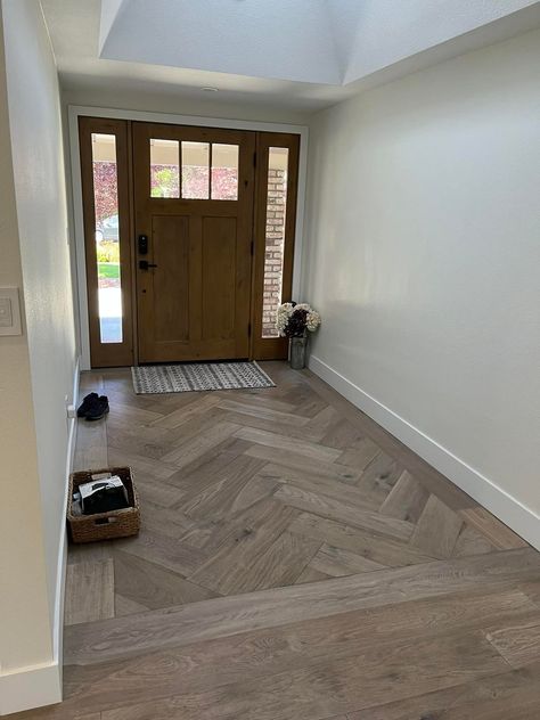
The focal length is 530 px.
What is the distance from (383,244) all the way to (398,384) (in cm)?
97

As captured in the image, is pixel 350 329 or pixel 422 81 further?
pixel 350 329

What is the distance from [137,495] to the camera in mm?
2709

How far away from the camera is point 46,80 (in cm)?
266

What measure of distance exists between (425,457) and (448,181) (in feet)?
5.35

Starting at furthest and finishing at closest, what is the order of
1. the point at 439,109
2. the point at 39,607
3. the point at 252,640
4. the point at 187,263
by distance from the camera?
the point at 187,263, the point at 439,109, the point at 252,640, the point at 39,607

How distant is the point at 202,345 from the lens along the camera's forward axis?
505 cm

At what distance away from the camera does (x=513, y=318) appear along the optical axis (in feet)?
8.44

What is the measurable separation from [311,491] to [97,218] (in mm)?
2978

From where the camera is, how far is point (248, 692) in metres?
1.68

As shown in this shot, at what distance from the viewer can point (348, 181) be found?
13.7 feet

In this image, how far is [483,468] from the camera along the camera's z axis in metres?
2.82

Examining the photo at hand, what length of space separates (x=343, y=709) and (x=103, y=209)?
401 centimetres

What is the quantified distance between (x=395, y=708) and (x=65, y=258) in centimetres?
313

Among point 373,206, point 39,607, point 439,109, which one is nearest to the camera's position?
point 39,607

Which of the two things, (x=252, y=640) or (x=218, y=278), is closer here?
(x=252, y=640)

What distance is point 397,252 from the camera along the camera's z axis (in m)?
3.53

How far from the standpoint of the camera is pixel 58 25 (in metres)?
2.69

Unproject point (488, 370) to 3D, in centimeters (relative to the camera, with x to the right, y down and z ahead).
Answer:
(112, 6, 275)

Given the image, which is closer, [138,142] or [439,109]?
[439,109]

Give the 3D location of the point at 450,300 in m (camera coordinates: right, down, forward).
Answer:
(1.02, -0.34, 3.01)

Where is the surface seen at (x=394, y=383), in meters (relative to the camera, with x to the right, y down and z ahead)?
(0.85, 0.16, 3.64)

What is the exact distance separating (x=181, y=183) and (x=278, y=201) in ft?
2.97
